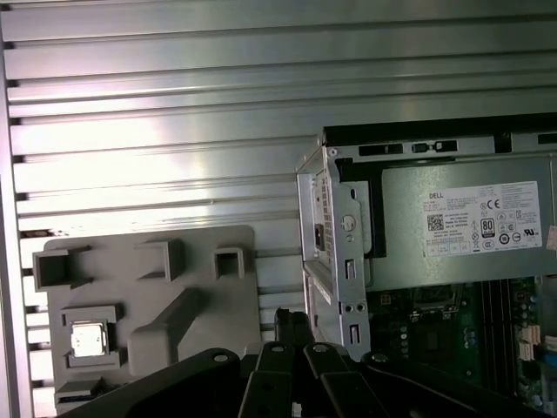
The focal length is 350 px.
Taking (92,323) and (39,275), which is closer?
(39,275)

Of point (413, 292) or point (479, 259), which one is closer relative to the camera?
point (479, 259)

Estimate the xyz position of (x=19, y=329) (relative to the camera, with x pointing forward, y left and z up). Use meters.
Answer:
(0.362, 0.273, -0.121)

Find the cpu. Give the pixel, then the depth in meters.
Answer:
(87, 338), 0.346 meters

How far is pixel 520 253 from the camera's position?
8.66 inches

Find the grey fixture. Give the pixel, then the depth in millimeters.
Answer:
(222, 300), 365 millimeters

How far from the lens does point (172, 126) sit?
36.7 cm

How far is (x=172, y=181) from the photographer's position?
0.367 m

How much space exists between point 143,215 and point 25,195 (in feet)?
0.420

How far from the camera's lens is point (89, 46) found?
1.193ft

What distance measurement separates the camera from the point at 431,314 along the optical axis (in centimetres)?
35.8

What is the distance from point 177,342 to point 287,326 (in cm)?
12.9

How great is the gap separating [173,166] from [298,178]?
0.134 metres

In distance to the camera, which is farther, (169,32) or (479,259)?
(169,32)

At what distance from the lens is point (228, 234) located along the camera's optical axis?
0.366 metres

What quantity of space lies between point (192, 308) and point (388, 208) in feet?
0.710

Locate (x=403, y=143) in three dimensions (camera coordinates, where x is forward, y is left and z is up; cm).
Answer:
(20.6, -7.6, 4.3)

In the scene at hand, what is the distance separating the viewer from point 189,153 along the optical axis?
0.368 metres

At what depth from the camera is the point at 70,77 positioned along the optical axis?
0.363 m
